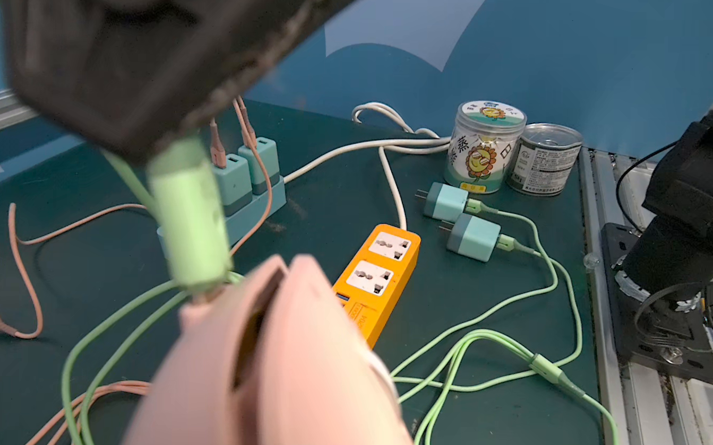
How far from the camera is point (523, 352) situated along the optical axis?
11.32 inches

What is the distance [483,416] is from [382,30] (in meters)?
0.556

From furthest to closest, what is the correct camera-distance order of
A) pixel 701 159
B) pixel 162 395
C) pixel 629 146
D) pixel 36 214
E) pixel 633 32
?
pixel 629 146 > pixel 633 32 > pixel 36 214 > pixel 701 159 > pixel 162 395

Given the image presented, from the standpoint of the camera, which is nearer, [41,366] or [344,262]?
[41,366]

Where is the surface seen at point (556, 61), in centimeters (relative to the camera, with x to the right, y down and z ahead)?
(28.7, -21.1, 57.8)

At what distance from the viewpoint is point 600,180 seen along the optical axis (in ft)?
1.771

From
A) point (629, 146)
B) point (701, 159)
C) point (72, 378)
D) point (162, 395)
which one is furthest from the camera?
point (629, 146)

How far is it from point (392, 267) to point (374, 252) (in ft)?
0.075

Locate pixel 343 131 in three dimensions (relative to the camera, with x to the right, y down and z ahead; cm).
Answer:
(-2.5, -13.3, 61.4)

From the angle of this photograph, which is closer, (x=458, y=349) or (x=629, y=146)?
(x=458, y=349)

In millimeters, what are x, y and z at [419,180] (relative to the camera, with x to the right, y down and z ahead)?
(84, -49, 507)

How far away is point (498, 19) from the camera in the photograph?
57.5cm

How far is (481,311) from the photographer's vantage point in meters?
0.328

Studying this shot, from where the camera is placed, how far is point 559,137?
49.1 centimetres

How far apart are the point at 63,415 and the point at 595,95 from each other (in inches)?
28.54

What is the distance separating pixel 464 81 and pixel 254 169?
401mm

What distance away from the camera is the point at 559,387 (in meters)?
0.273

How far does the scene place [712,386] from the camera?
0.941ft

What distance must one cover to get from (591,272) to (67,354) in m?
0.490

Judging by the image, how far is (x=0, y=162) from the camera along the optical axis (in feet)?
1.433

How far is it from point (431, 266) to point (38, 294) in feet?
1.213

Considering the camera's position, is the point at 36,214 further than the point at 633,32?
No

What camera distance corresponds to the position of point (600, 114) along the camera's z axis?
593mm
